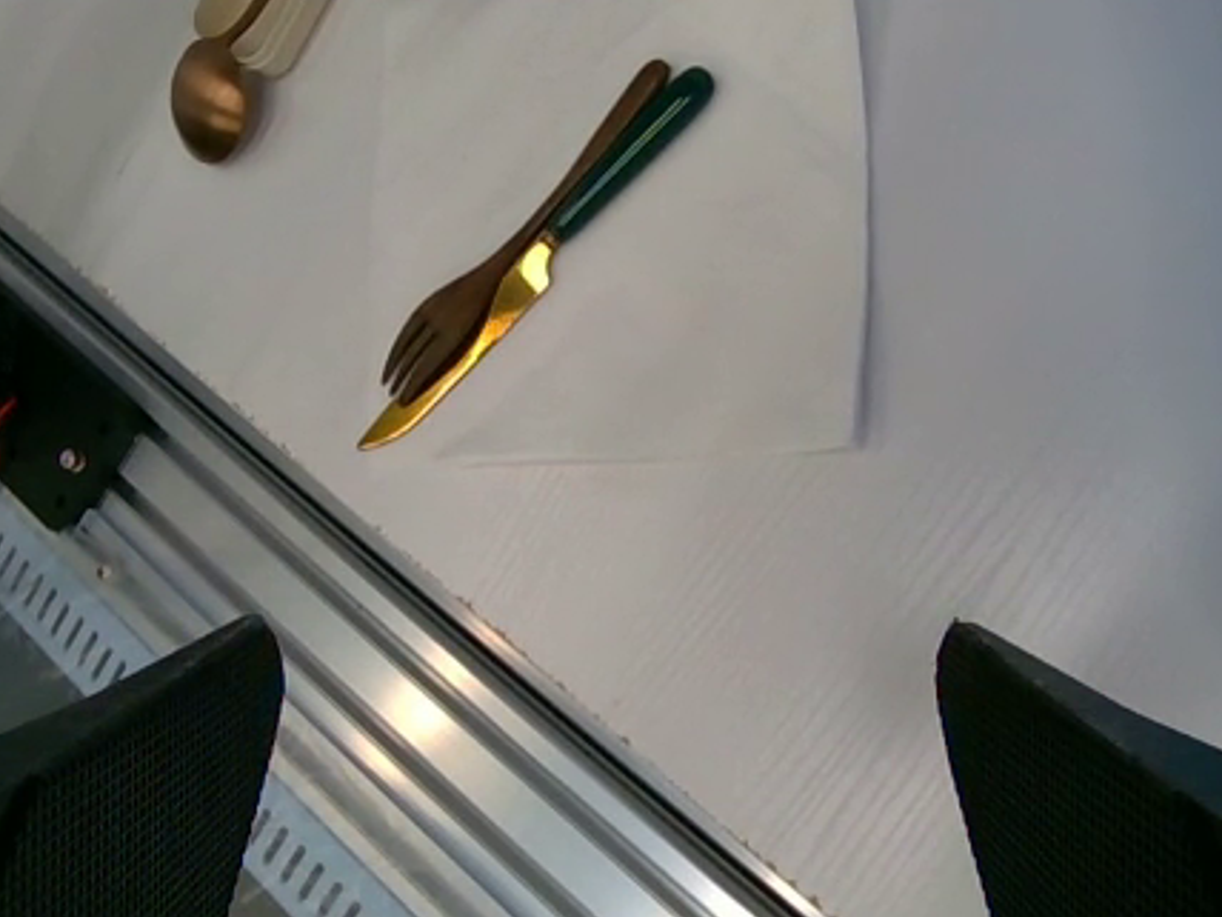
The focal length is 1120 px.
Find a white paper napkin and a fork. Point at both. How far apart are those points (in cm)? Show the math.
White paper napkin: at (695, 332), depth: about 40.1 cm
Fork: at (441, 327), depth: about 43.8 cm
Offset in the image plane: about 9.7 cm
Depth offset = 43.8 - 40.1 = 3.7 cm
Total distance = sqrt(offset in the image plane^2 + depth offset^2) = sqrt(9.7^2 + 3.7^2) = 10.4 cm
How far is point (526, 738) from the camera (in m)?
0.41
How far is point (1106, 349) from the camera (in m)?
0.35
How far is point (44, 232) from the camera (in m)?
0.54
